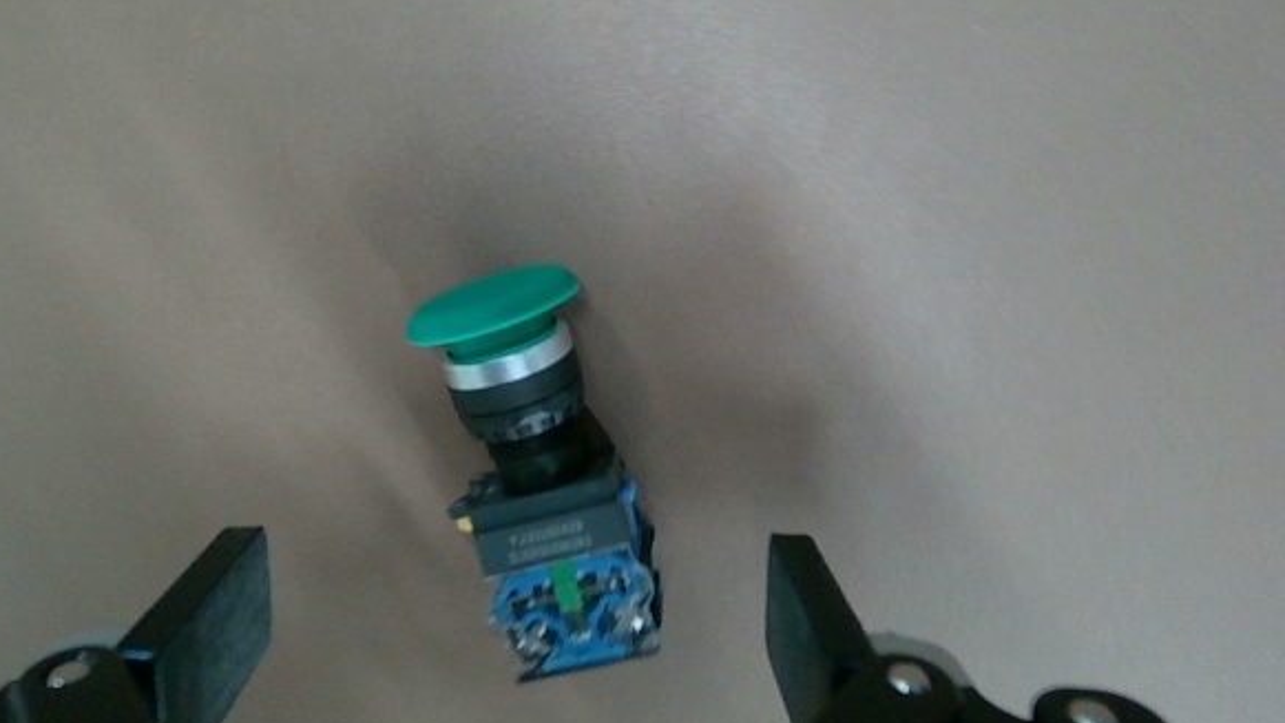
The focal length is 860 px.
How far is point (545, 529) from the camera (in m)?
0.178
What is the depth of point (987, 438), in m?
0.193
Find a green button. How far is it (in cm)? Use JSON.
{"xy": [492, 317], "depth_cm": 17.1}
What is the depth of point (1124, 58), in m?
0.184
